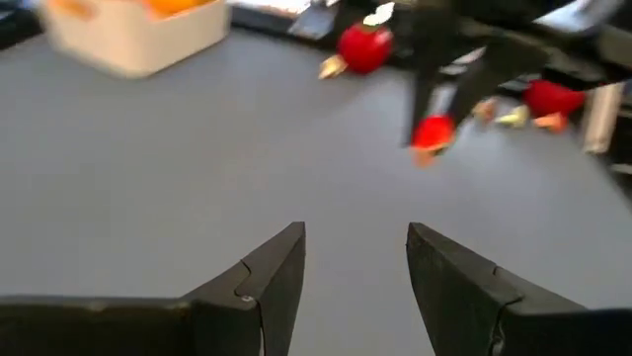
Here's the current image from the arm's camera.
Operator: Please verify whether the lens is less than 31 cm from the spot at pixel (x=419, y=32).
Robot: yep
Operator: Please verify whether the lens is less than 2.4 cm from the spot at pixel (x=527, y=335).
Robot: nope
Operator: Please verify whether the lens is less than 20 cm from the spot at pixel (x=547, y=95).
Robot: nope
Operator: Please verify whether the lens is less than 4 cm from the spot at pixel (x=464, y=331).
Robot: nope
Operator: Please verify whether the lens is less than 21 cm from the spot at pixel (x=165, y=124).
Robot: nope
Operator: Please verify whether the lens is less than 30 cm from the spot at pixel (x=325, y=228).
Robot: yep
